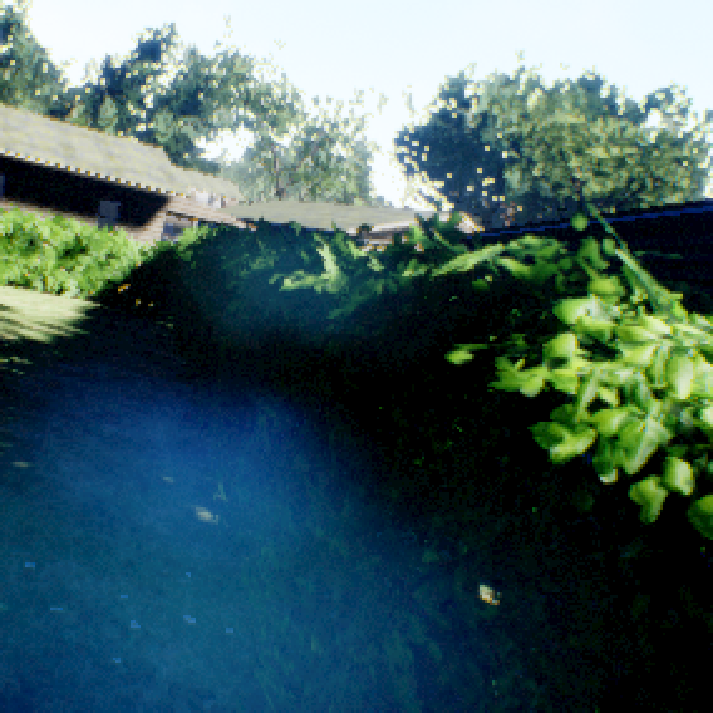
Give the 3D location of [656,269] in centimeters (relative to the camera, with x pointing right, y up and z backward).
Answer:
(466, 136, -1359)

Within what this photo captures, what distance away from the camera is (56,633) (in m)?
5.20

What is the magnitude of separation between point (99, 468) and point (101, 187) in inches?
1118

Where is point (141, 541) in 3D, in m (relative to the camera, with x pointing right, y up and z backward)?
(-2.00, -1.71, -7.16)

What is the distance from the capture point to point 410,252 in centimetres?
500

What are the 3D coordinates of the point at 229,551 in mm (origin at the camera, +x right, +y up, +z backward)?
(-1241, -1859, -7509)

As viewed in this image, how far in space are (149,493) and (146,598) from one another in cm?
254

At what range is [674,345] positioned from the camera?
170 centimetres

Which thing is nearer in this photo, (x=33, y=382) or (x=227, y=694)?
(x=227, y=694)

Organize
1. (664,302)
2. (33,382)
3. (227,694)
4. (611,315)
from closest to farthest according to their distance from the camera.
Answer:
(611,315) < (664,302) < (227,694) < (33,382)

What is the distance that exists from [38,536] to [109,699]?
241 centimetres

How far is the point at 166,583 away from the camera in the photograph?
6.44 m

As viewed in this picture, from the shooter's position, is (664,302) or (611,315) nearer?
(611,315)

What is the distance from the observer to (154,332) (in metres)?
21.7

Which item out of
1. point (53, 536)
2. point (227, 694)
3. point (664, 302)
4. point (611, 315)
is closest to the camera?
point (611, 315)

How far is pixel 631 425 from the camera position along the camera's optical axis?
63.1 inches

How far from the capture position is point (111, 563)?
652 centimetres

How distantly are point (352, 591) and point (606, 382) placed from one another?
2300 millimetres

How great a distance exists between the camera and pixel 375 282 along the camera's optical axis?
439 centimetres

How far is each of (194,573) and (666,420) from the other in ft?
19.2

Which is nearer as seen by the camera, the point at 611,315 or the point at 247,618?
the point at 611,315

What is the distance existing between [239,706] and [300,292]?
9.42 feet

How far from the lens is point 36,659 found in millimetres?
4783
